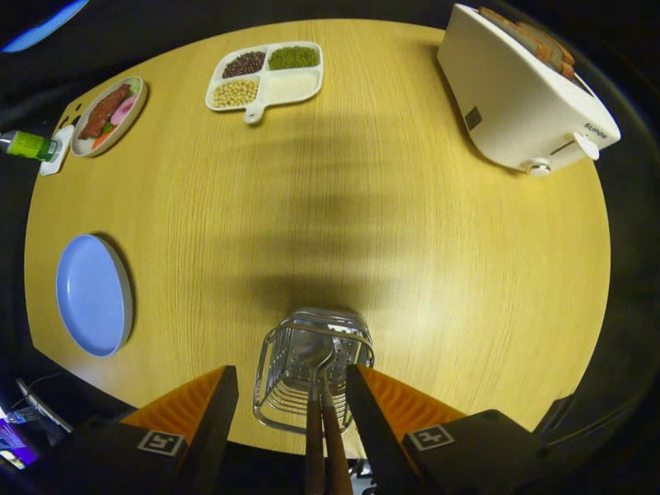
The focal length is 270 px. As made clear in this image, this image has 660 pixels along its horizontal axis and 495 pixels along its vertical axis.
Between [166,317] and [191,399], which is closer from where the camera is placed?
[191,399]

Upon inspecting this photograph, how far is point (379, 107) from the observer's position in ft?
0.879

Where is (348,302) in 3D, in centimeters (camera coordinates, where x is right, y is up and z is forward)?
(1.9, -6.2, 26.0)

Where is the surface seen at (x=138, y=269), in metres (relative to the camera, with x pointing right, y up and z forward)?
(-0.251, -0.030, 0.292)

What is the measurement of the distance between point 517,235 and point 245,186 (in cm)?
30.3

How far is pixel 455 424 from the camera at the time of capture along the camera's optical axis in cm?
6.6

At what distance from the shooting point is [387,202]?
26.0 cm

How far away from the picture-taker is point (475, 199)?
0.249m

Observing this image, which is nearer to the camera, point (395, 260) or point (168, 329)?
point (395, 260)

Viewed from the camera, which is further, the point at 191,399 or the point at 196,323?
the point at 196,323

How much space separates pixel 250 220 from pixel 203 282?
0.098 metres

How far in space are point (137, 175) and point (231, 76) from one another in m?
0.215

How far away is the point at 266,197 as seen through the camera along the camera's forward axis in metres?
0.276

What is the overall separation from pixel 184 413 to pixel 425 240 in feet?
0.809

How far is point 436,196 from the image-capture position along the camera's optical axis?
0.835 feet

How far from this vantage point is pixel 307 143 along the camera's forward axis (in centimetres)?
27.4

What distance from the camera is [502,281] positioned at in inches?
9.47

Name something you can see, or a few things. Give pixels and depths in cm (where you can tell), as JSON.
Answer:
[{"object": "round yellow wooden tabletop", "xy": [466, 290], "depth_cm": 24.5}, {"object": "blue round plate", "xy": [91, 294], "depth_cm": 29.0}, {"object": "shiny wire cutlery holder", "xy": [311, 368]}, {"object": "white toaster", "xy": [520, 96]}]
